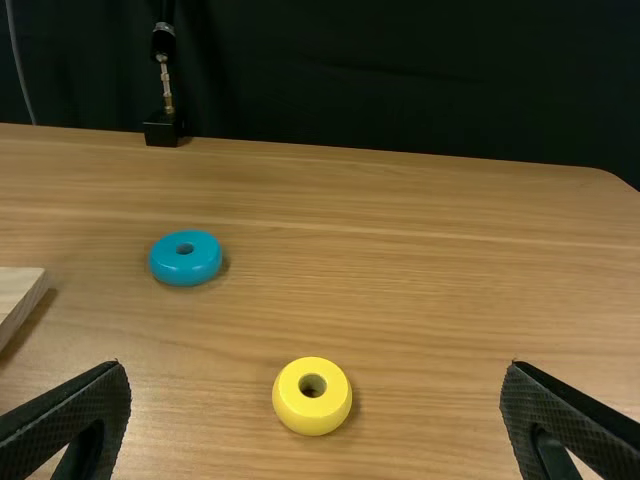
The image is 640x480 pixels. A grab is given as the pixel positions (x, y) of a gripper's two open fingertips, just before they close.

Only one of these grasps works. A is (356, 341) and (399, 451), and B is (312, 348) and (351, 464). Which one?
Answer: B

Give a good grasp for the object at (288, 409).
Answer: [[256, 396], [366, 410]]

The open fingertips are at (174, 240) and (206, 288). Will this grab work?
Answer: Yes

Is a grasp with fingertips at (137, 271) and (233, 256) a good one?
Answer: Yes

